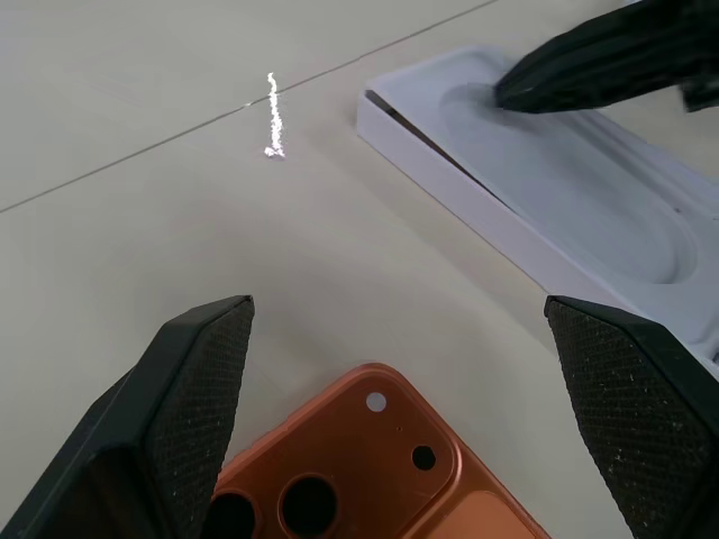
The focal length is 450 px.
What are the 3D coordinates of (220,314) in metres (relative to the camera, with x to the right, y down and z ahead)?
(-0.026, 0.008, 0.084)

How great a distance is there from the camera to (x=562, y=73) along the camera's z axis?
17.9cm

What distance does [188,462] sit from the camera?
2.58 inches

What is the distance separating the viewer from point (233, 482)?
111mm

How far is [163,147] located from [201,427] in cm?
15.9

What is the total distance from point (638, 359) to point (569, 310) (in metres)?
0.023

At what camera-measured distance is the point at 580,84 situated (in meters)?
0.179

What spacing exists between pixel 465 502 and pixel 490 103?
16.7 centimetres

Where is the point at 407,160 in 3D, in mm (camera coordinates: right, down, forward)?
(21, -50, 197)

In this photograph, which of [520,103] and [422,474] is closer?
[422,474]

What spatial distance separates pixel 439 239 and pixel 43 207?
0.156 metres

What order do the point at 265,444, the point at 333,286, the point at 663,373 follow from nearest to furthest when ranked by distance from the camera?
1. the point at 663,373
2. the point at 265,444
3. the point at 333,286

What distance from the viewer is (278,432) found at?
0.390 feet

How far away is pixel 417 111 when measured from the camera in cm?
19.3

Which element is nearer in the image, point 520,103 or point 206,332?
point 206,332

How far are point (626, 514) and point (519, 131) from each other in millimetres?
168

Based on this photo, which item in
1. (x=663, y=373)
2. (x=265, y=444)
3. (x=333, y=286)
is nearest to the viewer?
(x=663, y=373)

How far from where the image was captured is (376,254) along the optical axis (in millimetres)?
178

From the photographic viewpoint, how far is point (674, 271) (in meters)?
0.172

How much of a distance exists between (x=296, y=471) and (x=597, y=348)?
0.259 ft

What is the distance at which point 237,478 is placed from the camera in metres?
0.112

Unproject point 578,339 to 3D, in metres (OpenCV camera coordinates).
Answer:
(0.043, 0.014, 0.087)
